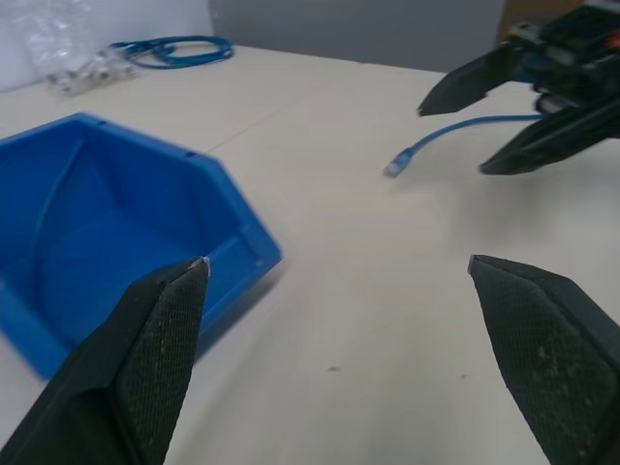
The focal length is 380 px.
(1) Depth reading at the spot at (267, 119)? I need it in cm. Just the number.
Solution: 44.2
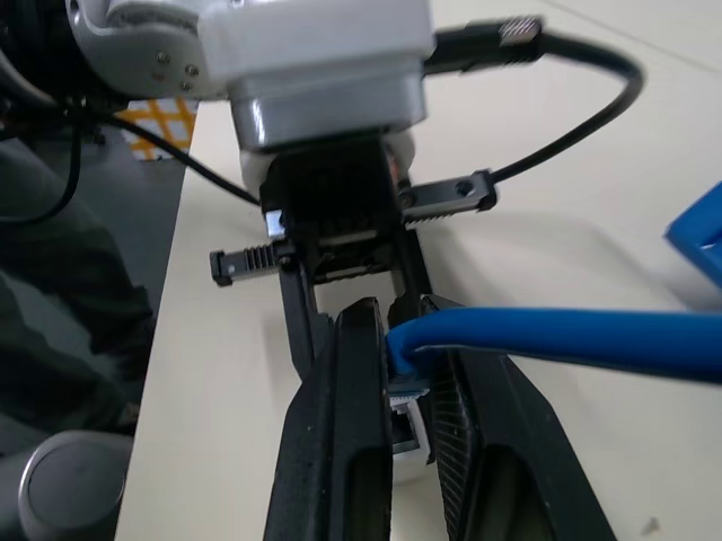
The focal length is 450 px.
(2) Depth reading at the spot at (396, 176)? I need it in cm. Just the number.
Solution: 14.4
